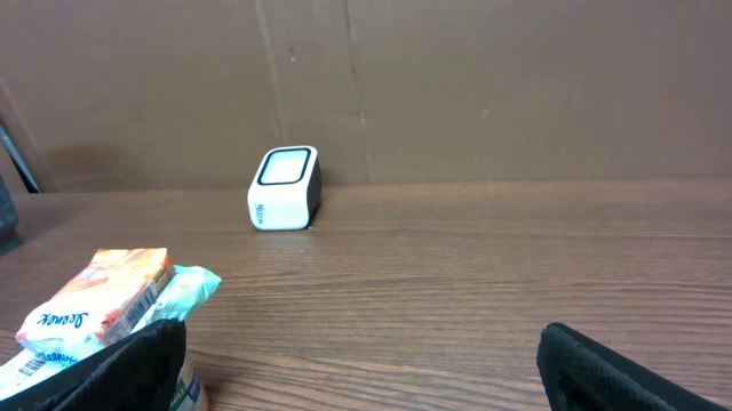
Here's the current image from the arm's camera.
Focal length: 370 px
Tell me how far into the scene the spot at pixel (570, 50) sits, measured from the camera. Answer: ~501mm
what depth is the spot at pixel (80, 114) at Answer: ~758mm
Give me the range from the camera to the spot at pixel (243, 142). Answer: ~686mm
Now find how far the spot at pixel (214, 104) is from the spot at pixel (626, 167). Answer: ~682mm
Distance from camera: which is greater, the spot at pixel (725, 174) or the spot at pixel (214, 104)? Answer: the spot at pixel (214, 104)
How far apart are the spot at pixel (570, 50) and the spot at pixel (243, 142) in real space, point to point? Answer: ~545mm
